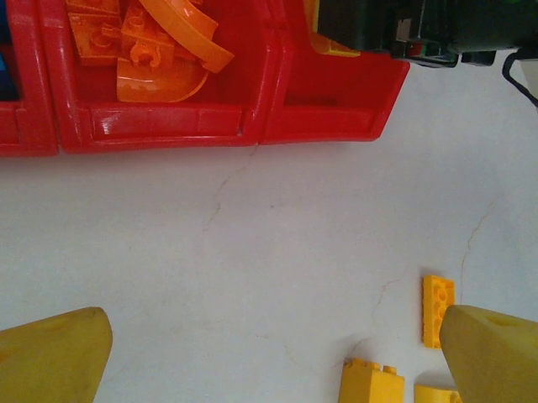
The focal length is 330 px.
The fingertips would come level with the curved orange lego at (213,56) after a forward move of 16.8 centimetres.
The gap from the gripper tips to the yellow lego at (366,384) is around 17.5 centimetres.
To grasp the curved orange lego at (213,56), the jaws have to slide left.
